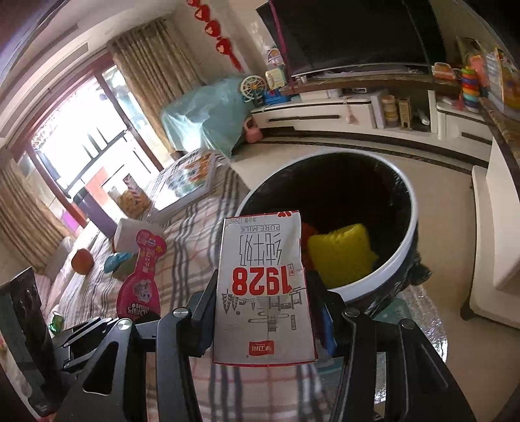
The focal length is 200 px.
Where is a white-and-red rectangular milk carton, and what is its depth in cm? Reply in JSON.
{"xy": [265, 289], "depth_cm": 9.1}
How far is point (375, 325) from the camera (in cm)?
6.5
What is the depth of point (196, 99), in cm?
176.3
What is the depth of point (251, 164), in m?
1.567
